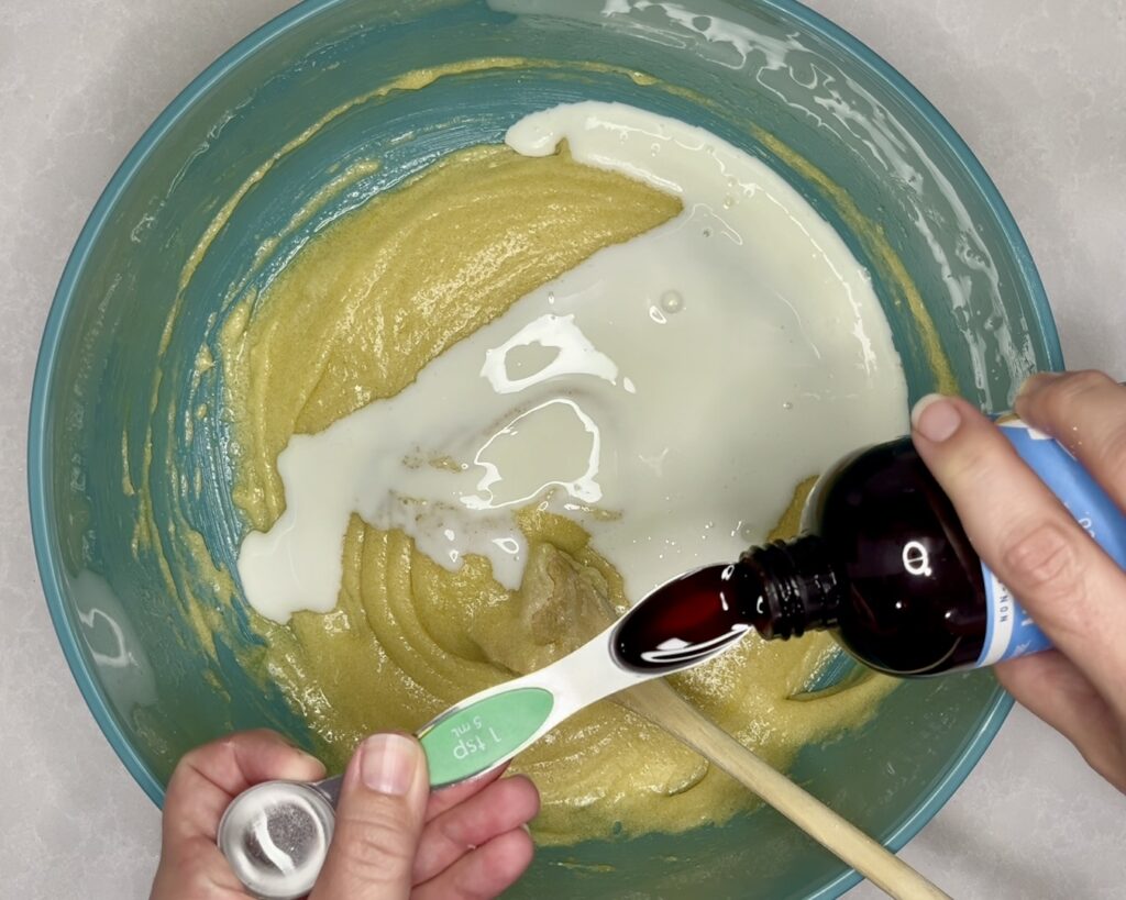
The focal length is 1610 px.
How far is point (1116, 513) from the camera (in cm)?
39.1
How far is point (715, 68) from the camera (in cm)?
51.1
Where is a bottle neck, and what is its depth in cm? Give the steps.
Location: (794, 586)
Endpoints: (786, 541), (803, 633)
Span in the image = √((803 − 786)² + (633 − 541)²) = 94 px
Physical span ≈ 2.4 cm
Distance = focal length × physical span ÷ span in the image = 1610 × 2.4 ÷ 94 = 41.1 cm
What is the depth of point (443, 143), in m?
0.541
